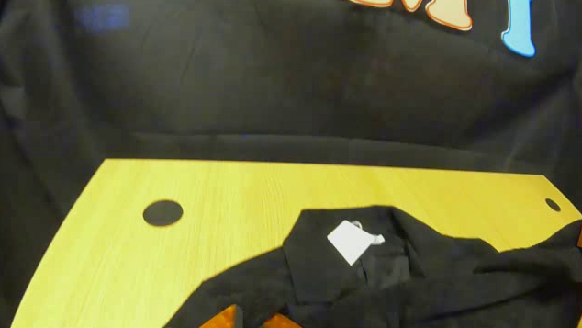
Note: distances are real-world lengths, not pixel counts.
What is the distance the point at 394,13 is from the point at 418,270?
54.7cm

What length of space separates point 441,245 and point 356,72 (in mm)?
428

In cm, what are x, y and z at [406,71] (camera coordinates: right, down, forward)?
(26.5, -23.8, 59.5)

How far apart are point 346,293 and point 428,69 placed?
0.584 metres

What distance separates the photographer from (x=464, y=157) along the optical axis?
2.445 ft

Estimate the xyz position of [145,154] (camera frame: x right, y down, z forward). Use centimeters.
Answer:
(-34.1, -2.9, 62.7)

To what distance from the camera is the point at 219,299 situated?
23.4 cm

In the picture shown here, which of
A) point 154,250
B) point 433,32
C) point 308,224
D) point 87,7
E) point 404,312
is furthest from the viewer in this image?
point 433,32

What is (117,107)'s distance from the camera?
0.555 metres

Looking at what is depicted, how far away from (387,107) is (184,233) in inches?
21.29

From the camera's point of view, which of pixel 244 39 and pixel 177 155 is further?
pixel 177 155

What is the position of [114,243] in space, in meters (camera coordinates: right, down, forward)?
(-0.196, 0.099, 0.271)

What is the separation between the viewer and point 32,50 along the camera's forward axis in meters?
0.394

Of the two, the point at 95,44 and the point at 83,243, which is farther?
the point at 95,44

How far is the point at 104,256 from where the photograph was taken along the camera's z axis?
0.250 meters

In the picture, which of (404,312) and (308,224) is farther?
(308,224)

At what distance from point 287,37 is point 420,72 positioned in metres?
0.316

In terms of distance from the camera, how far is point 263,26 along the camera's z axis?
1.664 ft

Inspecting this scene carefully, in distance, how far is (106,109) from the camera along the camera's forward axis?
553 mm

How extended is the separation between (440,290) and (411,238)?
0.301 feet

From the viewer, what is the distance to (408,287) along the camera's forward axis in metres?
0.266

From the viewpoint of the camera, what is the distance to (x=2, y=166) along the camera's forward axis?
1.291 ft

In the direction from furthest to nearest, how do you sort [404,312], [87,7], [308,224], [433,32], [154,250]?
[433,32] → [87,7] → [308,224] → [154,250] → [404,312]
